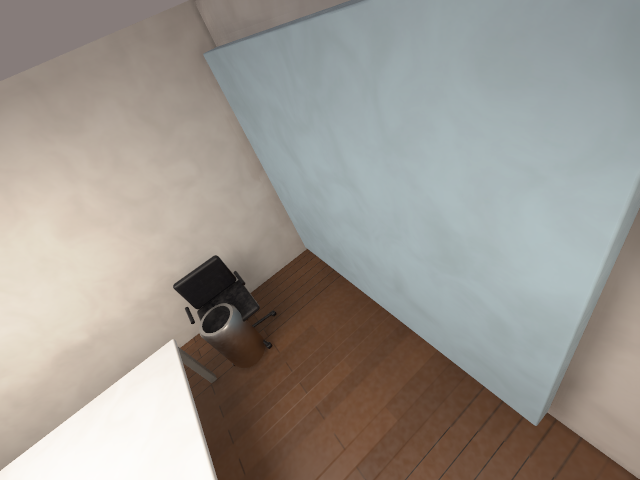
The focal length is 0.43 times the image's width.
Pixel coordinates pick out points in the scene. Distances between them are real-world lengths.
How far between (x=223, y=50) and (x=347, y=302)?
8.416 ft

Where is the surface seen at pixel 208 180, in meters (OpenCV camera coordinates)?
(-1.168, -0.624, 3.048)

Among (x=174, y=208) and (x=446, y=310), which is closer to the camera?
(x=446, y=310)

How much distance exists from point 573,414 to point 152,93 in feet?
12.71

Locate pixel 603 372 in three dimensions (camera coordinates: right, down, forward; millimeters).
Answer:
(1356, 634, 1391)

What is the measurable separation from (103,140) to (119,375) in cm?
259.6

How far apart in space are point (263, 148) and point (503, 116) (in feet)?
7.11

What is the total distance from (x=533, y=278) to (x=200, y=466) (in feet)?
7.04

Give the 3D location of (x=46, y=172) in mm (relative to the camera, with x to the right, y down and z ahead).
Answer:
(-2186, -539, 2324)

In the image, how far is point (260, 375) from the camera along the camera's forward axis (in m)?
2.98

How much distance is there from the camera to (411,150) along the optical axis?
1168 millimetres

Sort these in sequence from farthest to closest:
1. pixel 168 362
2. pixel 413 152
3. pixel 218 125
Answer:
pixel 218 125 → pixel 168 362 → pixel 413 152

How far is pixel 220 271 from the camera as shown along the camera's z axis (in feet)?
10.29

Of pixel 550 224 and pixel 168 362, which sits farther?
pixel 168 362

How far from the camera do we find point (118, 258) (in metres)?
2.86

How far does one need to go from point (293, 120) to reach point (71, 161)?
6.406ft

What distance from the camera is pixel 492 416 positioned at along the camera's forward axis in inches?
82.94

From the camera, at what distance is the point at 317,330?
3137 mm

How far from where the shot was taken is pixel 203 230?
3.23 metres

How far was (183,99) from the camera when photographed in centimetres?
264.8

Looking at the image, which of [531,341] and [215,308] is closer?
[531,341]

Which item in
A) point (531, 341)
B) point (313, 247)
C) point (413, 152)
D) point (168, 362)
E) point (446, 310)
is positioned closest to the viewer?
point (413, 152)

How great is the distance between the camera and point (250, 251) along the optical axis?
3671 mm
